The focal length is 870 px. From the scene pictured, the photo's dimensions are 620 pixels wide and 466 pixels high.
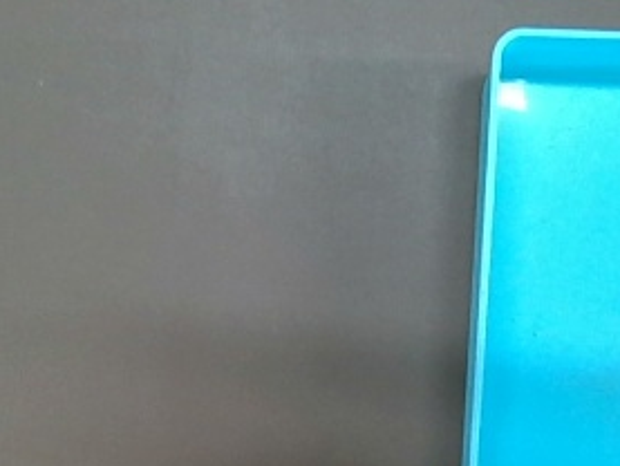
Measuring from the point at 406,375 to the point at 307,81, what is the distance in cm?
19.8

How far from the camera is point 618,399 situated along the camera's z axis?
55.7 cm

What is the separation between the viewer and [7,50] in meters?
0.574

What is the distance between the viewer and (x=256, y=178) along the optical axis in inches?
22.31

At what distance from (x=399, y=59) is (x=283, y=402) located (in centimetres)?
23.2

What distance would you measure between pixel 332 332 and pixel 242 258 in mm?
76

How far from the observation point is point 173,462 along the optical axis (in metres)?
0.576

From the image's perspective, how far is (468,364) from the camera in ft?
1.695

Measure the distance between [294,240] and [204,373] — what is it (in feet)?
0.349

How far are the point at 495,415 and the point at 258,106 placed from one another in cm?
25.3

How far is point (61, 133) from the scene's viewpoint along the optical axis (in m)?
0.573

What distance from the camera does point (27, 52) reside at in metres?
0.573

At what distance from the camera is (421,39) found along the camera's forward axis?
55.8cm

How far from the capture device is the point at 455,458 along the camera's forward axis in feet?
1.851

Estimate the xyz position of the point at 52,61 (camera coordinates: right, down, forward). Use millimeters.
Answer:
(-163, -107, 572)

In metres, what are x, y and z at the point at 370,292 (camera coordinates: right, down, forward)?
(0.039, 0.040, 0.565)

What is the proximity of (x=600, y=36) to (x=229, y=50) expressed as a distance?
231 millimetres

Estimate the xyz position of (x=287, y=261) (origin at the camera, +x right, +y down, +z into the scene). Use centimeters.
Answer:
(-1.4, 1.9, 56.7)
